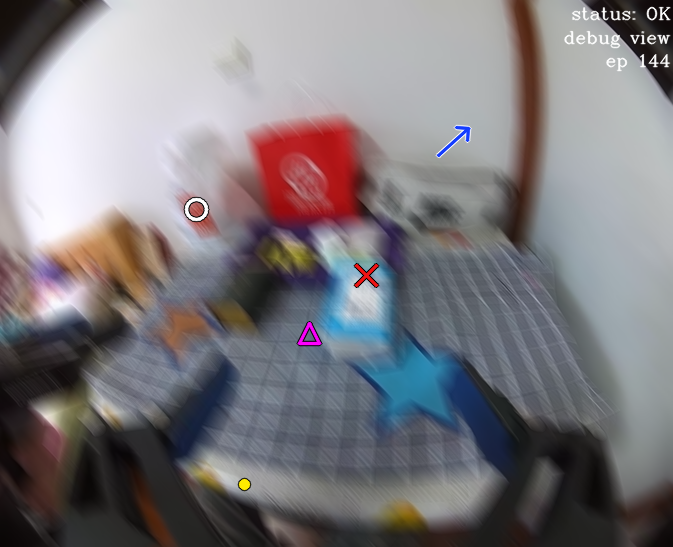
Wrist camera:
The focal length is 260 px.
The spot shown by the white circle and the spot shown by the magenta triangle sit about 0.426 m from each other.
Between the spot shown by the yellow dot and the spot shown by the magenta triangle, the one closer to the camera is the spot shown by the yellow dot.
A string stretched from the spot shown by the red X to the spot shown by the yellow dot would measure 0.355 m.
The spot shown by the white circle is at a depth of 0.546 m.
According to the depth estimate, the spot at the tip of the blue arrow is 0.549 m from the camera.
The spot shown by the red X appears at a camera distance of 0.418 m.
